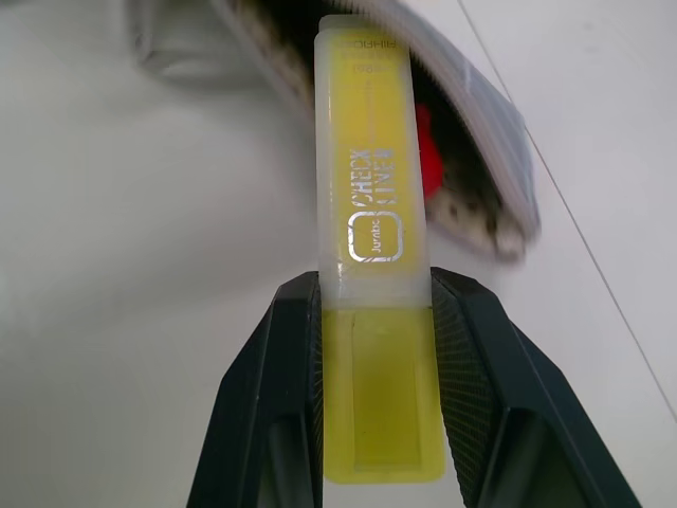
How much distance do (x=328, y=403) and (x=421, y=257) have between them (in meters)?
0.037

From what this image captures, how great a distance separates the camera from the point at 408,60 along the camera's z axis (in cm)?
10.8

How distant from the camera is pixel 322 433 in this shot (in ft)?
0.240

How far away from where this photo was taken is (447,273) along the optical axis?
0.090 m

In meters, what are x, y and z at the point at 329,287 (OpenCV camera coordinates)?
(-0.001, 0.007, 0.090)

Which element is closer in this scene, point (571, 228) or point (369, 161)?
point (369, 161)

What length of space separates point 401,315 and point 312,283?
2.0 cm

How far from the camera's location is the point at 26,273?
0.132 metres

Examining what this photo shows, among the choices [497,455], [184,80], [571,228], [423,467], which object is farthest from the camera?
[571,228]

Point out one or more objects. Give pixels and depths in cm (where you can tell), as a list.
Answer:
- red marker (428, 159)
- highlighter (372, 191): 9.6 cm

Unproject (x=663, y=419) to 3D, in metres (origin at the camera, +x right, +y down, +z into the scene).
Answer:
(0.175, 0.088, 0.217)

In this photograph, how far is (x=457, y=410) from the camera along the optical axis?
72 mm

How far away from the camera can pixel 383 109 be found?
0.103 m

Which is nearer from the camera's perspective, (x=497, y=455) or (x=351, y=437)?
(x=497, y=455)

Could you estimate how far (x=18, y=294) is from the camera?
12.9 cm

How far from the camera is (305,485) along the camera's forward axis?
0.205ft
